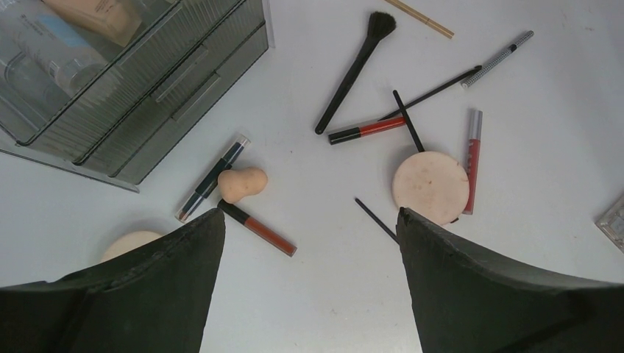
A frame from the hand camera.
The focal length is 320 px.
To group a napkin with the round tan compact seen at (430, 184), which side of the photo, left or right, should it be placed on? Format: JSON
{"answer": "right"}
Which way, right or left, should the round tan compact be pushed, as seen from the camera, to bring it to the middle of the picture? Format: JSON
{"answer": "left"}
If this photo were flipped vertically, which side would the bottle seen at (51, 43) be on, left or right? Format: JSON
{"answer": "left"}
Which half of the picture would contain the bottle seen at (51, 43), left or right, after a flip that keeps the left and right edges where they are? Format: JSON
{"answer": "left"}
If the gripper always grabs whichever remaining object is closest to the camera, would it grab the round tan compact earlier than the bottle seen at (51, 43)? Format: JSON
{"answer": "no"}
